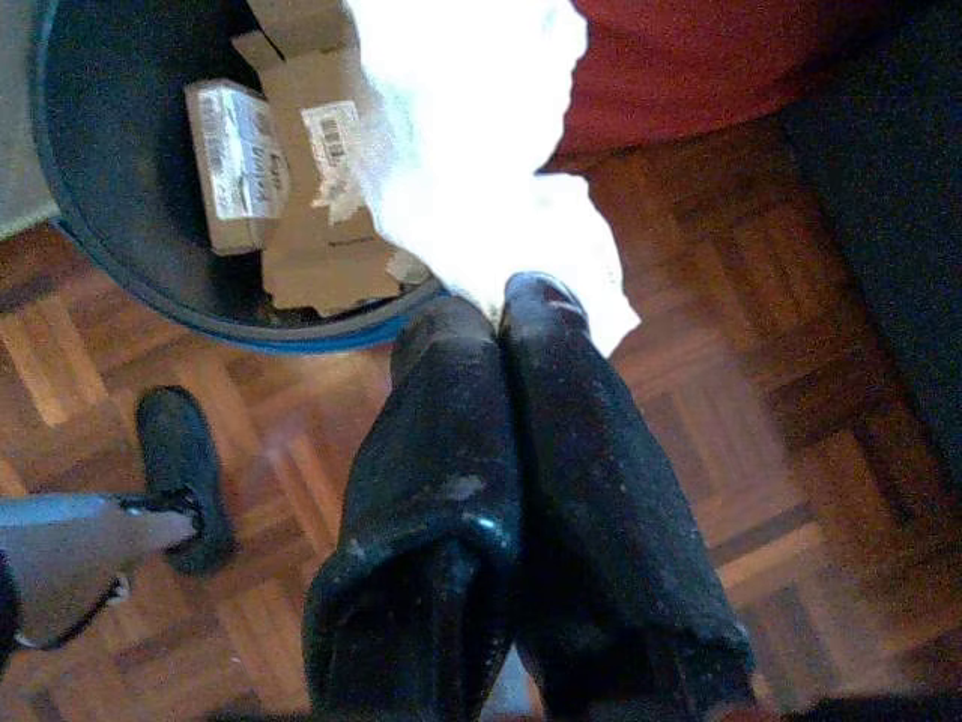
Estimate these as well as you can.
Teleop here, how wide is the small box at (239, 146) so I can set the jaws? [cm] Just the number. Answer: 6.4
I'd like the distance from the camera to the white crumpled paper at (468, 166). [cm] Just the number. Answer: 10.6
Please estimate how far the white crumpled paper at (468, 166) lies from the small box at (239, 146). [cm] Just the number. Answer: 41.6
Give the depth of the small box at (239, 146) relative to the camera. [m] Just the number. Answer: 0.460
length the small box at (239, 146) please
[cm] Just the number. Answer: 12.8
